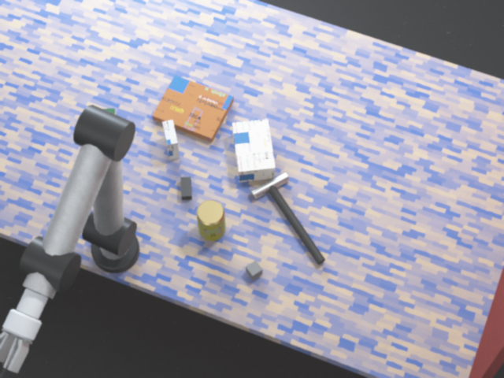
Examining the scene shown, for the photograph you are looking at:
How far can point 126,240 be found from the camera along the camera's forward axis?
2.599 metres

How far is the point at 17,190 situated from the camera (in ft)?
9.258

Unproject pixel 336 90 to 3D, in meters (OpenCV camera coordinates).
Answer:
(0.246, -0.285, 2.958)

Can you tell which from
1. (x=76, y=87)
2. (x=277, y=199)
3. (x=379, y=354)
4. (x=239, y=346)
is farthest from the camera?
(x=239, y=346)

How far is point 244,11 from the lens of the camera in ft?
10.129

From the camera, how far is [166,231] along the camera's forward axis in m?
2.762

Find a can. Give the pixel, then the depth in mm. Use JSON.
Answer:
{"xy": [211, 220], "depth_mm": 2655}

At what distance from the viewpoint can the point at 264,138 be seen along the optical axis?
281.5cm

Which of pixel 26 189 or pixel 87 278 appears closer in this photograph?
pixel 26 189

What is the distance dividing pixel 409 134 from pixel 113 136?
990 millimetres

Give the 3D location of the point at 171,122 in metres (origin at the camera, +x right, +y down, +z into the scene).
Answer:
(-0.223, -0.184, 2.814)

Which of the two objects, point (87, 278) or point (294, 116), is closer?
point (294, 116)

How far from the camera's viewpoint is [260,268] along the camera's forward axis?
2.677 meters

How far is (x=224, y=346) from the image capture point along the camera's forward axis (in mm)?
3280

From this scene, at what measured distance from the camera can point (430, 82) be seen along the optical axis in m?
2.969

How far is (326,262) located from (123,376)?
0.895m

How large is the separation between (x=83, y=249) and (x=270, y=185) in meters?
0.537

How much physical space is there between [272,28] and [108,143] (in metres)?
0.967

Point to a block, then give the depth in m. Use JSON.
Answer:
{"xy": [186, 188], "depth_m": 2.794}
